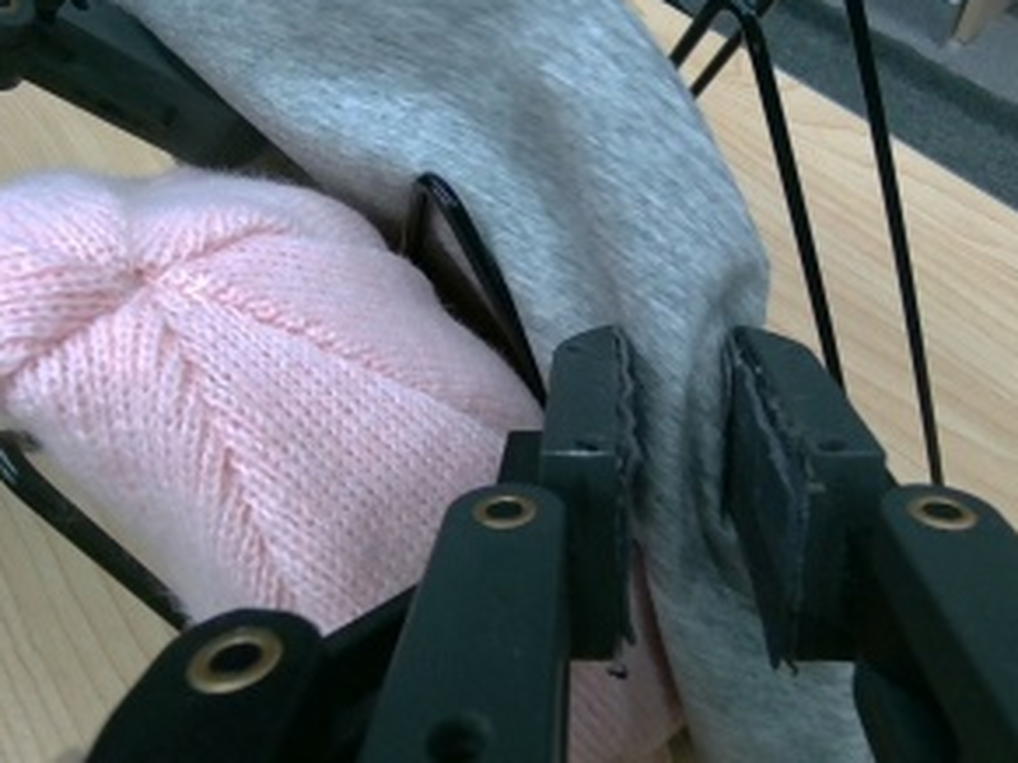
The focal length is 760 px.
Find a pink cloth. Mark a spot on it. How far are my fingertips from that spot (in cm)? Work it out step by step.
Where the fingertips would meet: at (670, 387), depth ≈ 11.2 cm
Pink cloth: at (183, 316), depth ≈ 8.1 cm
Forward = object depth - fingertip depth = 8.1 - 11.2 = -3.1 cm
Right of the fingertips ≈ -5.5 cm
Down from the fingertips ≈ -0.9 cm
Total distance = sqrt(forward^2 + right^2 + down^2) = sqrt((-3.1)^2 + (-5.5)^2 + (-0.9)^2) = 6.4 cm
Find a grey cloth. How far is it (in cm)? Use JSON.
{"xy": [435, 47], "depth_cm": 10.9}
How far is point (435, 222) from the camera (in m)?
0.110
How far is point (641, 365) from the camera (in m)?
0.097
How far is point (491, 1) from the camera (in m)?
0.104
